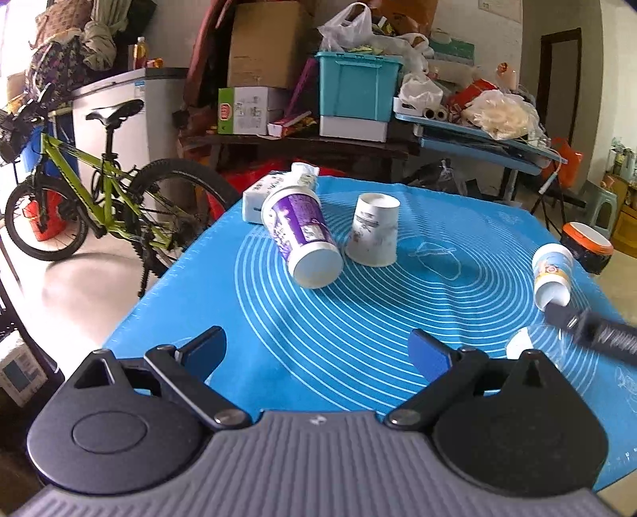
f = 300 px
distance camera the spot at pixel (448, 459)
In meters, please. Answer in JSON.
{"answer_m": 0.044}
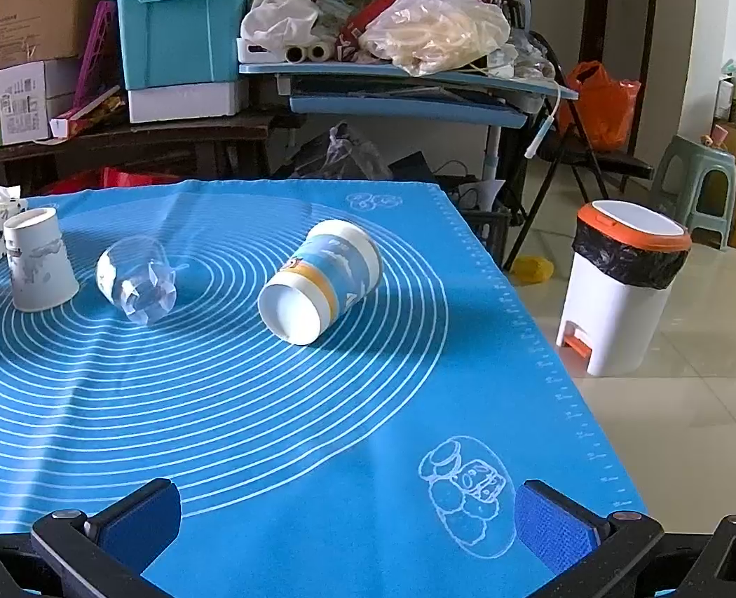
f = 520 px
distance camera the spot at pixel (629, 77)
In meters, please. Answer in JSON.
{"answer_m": 2.687}
